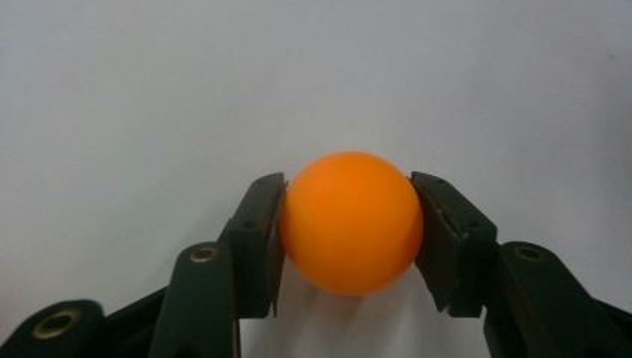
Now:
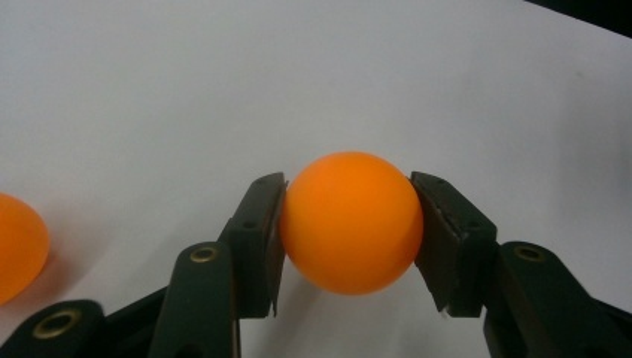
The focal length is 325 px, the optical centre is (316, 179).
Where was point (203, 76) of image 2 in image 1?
[159, 91]
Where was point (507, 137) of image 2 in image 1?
[532, 141]
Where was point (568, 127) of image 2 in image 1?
[604, 122]
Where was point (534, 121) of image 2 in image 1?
[562, 117]
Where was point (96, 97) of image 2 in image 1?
[25, 127]
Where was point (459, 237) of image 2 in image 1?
on the gripper
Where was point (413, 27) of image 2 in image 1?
[409, 14]
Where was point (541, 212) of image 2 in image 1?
[585, 235]
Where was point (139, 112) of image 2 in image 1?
[79, 143]
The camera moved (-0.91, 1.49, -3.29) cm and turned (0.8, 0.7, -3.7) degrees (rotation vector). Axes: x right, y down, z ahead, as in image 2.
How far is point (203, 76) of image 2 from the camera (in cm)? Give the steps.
Match in image 1: (159, 91)
Lens distortion: small
Without the rotation = (159, 91) rotated by (-0.8, -0.7, 3.7) degrees = (161, 85)
Shift in x = 161 - 203 = -42 px
Pixels from centre = 161 - 316 = -155 px
Depth = (focal length * move right - pixels from centre * move ahead) / shift = (325 * (-0.91) - (-155) * (-3.29)) / (-42) = (-295.75 - 509.95) / (-42) = -805.7 / (-42) = 19.2 cm
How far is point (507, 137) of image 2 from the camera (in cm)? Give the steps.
Match in image 1: (532, 141)
Lens distortion: small
Without the rotation = (532, 141) rotated by (-0.8, -0.7, 3.7) degrees = (528, 160)
Shift in y = 160 - 137 = 23 px
Pixels from centre = 160 - 179 = -19 px
Depth = (focal length * move down - pixels from centre * move ahead) / shift = (325 * 1.49 - (-19) * (-3.29)) / 23 = (484.25 - 62.51) / 23 = 421.74 / 23 = 18.3 cm
